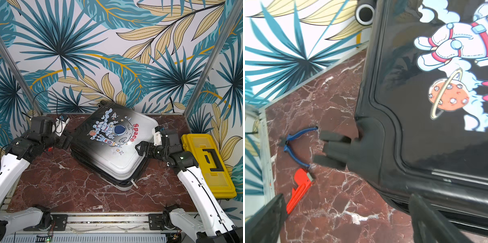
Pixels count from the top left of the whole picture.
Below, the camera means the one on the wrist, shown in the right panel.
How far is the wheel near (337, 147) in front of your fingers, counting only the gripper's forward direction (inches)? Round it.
4
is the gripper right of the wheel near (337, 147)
yes
